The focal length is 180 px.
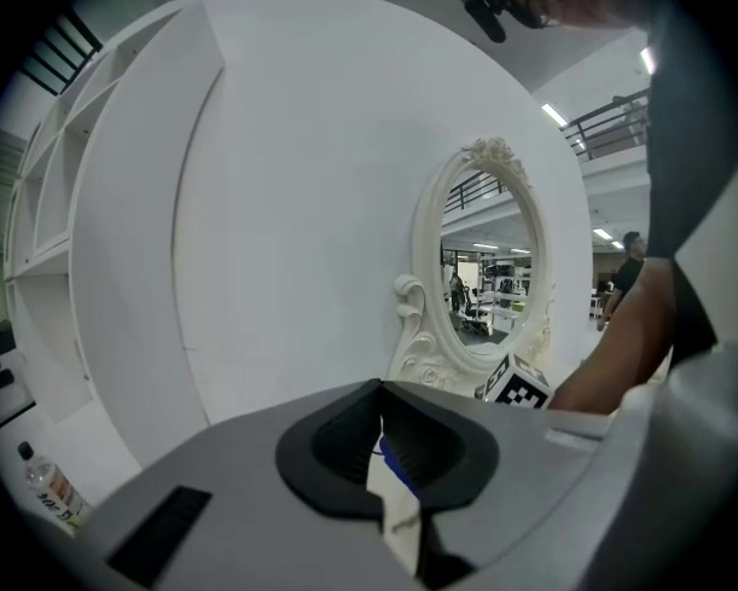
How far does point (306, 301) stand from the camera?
0.387 m

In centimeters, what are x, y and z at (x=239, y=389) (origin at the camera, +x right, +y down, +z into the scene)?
(-32.5, 23.8, 37.7)

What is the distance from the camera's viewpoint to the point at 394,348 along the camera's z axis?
0.439 meters

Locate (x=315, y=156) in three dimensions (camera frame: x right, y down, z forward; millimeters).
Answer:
(-123, -316, 346)

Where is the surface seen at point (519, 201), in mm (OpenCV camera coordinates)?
(518, -324, 471)

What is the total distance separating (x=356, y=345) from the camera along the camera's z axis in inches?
16.54

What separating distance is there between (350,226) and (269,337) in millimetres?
308

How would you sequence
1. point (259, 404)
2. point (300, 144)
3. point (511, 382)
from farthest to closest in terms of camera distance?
1. point (259, 404)
2. point (300, 144)
3. point (511, 382)

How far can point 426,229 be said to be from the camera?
374 mm

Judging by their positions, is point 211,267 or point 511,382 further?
point 211,267

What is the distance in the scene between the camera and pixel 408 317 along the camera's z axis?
0.395 metres

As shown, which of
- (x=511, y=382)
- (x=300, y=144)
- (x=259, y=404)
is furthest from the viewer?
(x=259, y=404)

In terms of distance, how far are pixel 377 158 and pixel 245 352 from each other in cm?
54.9

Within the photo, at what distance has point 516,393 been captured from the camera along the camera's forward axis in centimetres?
15.3

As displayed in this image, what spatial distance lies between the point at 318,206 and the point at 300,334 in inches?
11.26

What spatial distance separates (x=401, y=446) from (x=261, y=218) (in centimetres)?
44.1

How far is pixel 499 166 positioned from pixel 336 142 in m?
0.472

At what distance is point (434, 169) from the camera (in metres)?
0.385

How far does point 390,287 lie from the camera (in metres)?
0.418

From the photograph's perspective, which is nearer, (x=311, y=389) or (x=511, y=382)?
(x=511, y=382)

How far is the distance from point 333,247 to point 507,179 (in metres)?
0.595

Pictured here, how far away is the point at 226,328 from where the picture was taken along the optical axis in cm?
35.8
